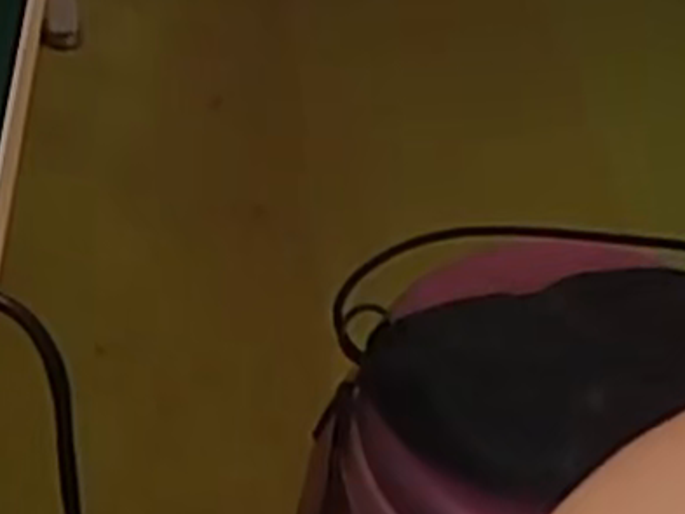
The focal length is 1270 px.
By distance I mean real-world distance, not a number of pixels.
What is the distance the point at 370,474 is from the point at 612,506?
1.319 feet

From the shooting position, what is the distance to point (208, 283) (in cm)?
142.0

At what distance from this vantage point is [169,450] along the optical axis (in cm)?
130.1

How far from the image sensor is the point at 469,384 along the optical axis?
68.1cm

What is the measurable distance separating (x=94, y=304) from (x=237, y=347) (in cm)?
16.4

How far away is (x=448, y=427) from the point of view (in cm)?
68.2

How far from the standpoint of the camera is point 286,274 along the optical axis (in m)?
1.475

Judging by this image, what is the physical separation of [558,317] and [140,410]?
70.6 centimetres

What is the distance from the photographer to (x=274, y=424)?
136.7cm

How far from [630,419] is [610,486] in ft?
1.196

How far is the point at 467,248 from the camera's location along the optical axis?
30.68 inches

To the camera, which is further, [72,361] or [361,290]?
[72,361]

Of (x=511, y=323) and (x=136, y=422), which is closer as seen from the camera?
(x=511, y=323)

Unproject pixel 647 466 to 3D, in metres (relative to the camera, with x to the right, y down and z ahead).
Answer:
(0.078, 0.054, 0.326)

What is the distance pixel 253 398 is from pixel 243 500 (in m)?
0.130

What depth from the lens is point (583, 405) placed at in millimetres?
674

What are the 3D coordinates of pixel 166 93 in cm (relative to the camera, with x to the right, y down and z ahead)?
(-26.4, -24.5, 192.0)

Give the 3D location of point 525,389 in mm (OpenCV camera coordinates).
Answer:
(97, 71, 677)

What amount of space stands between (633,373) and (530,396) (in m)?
0.057

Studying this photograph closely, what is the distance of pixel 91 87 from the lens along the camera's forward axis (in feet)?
6.058
